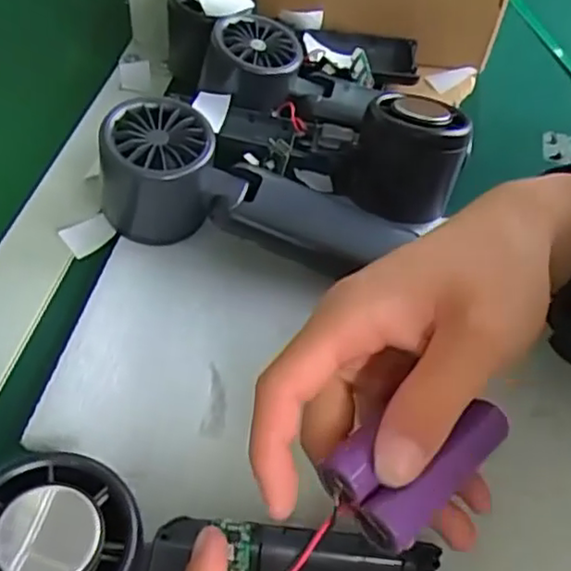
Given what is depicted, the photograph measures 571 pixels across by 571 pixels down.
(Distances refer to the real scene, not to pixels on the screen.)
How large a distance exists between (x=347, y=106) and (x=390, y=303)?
0.205 m

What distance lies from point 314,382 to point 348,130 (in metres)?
0.184

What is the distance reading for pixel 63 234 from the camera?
13.62 inches

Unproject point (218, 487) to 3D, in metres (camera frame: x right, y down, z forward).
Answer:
(-0.027, 0.081, 0.265)

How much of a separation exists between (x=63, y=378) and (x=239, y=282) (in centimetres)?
9.6

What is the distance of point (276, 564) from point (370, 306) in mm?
102

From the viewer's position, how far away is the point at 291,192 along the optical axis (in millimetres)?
324

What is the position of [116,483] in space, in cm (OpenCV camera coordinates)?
(-5.5, 6.4, 21.2)

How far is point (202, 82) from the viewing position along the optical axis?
413 mm

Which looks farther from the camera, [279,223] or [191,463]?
[279,223]

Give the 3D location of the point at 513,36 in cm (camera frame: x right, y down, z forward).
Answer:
(16.1, -17.7, 46.4)

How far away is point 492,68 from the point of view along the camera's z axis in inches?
17.73

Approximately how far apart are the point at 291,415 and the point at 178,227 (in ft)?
0.492

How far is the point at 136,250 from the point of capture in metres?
0.333

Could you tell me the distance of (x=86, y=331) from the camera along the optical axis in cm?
30.1

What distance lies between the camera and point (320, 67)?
0.401m

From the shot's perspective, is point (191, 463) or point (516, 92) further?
point (516, 92)

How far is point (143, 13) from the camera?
0.445 m

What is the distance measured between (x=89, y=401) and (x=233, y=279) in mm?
92

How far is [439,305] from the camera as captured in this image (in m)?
0.216

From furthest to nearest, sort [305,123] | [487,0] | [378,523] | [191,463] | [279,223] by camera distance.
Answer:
1. [487,0]
2. [305,123]
3. [279,223]
4. [191,463]
5. [378,523]

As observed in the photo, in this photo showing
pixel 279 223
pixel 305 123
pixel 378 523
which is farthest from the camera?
pixel 305 123

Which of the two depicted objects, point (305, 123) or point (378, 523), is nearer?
point (378, 523)
